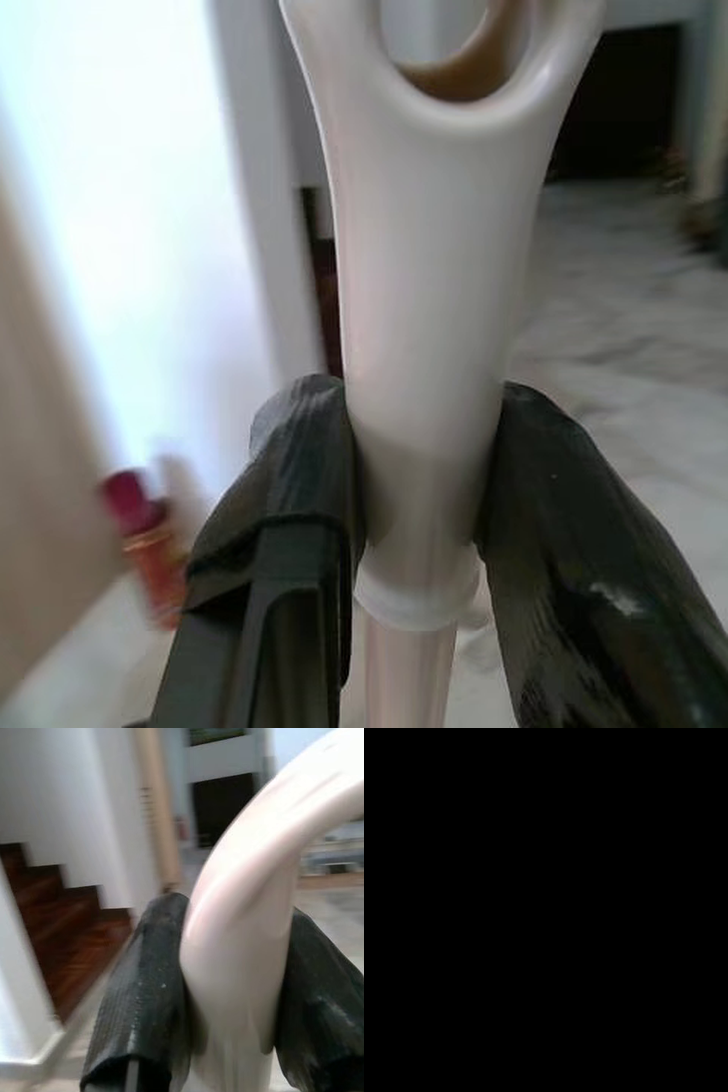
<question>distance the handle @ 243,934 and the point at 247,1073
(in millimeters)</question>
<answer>Straight line: 37 mm.</answer>
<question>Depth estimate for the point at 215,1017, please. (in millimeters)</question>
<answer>Looks like 61 mm.</answer>
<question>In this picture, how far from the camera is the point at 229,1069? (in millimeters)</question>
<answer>Maybe 69 mm.</answer>
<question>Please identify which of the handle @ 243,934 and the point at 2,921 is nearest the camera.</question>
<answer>That's the handle @ 243,934.</answer>
